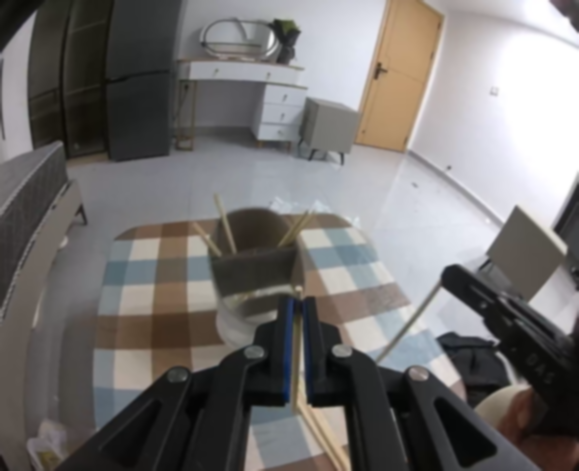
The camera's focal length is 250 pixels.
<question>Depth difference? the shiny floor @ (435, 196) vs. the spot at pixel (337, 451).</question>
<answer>Roughly 171 cm.</answer>
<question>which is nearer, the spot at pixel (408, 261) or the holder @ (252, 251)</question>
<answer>The holder @ (252, 251).</answer>
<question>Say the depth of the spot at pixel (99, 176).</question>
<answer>Roughly 125 cm.</answer>
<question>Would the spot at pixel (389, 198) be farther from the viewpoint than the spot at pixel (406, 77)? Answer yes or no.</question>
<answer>No.</answer>
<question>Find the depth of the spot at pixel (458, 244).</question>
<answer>Roughly 135 cm.</answer>
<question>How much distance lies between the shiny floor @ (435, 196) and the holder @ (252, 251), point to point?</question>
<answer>Roughly 216 cm.</answer>
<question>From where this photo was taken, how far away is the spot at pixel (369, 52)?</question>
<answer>Roughly 193 cm.</answer>
